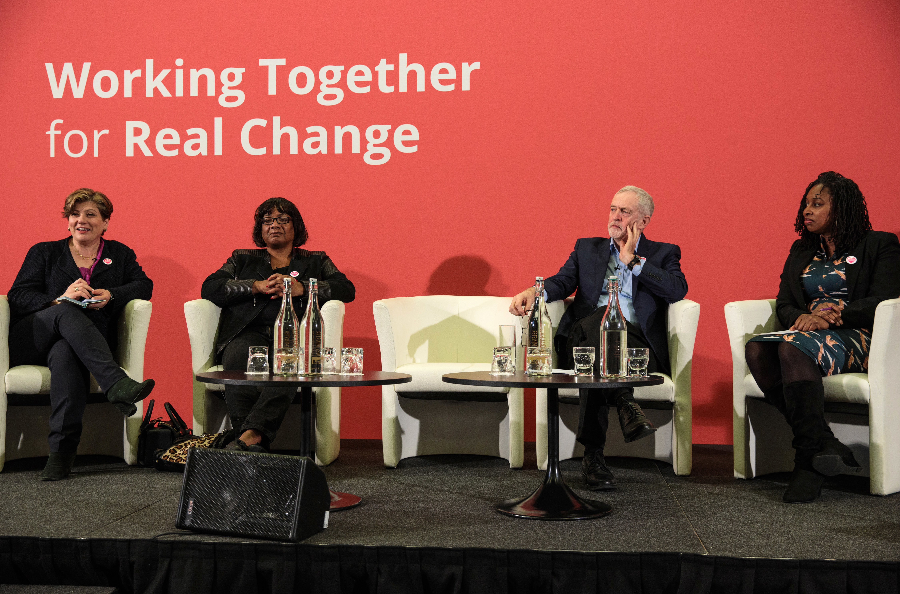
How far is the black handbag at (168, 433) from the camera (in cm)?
322.5
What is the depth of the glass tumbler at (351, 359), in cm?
252.1
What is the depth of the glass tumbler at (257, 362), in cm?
250.8
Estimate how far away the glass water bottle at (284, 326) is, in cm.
260.0
